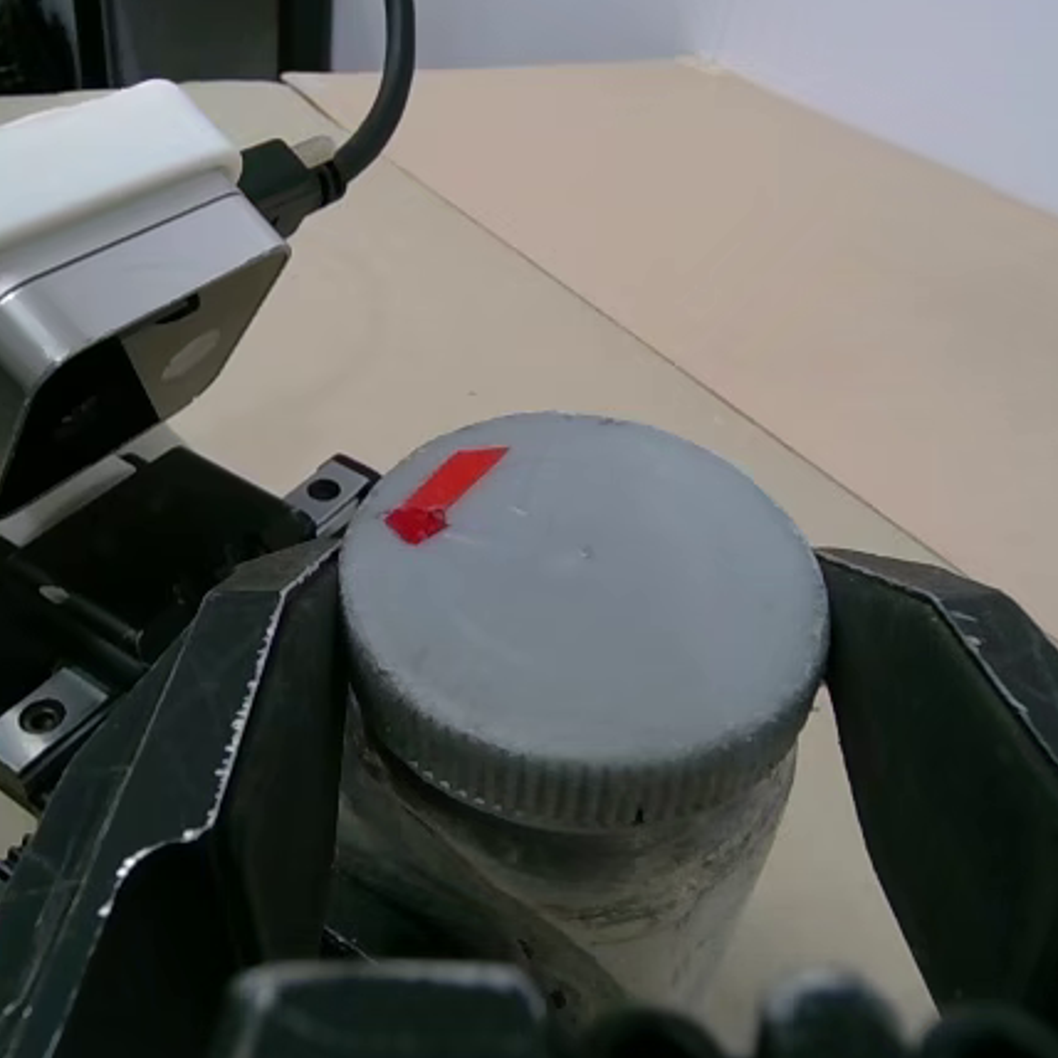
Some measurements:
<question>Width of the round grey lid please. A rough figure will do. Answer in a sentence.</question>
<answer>The breadth of the round grey lid is about 45 millimetres.</answer>
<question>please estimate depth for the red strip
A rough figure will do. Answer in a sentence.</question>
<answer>Seen from the camera, the red strip lies at a depth of 99 millimetres.</answer>
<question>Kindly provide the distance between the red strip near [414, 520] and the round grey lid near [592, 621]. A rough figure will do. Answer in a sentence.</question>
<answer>A straight line from the red strip near [414, 520] to the round grey lid near [592, 621] would be 21 millimetres long.</answer>
